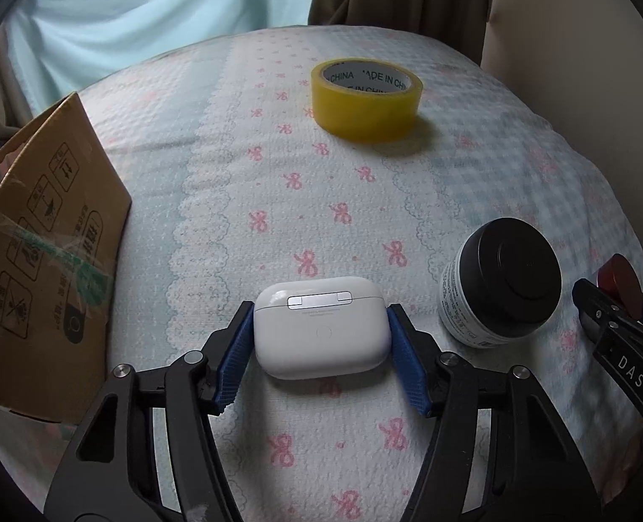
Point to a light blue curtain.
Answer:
[124, 30]

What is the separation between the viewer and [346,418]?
9.7cm

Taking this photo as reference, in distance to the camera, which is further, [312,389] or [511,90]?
[511,90]

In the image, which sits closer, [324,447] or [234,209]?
[324,447]

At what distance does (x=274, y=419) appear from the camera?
97 millimetres

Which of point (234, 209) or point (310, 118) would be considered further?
point (310, 118)

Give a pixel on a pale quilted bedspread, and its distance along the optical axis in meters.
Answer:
(247, 186), 0.160 meters

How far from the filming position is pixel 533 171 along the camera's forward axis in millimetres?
170

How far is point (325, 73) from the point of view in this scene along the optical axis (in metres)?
0.183

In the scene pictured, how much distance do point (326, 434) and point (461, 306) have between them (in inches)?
3.10

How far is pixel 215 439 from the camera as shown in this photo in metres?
0.091

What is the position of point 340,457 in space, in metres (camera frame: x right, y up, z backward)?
(0.008, -0.085, -0.088)

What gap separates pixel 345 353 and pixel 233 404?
0.057 metres

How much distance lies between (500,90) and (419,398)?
18.43 inches

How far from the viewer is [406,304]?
0.124 metres

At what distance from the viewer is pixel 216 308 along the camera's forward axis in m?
0.123

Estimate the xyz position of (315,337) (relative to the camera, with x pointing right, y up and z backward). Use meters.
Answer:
(-0.003, -0.030, -0.100)

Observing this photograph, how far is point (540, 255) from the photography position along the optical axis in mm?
85

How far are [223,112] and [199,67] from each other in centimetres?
20.4
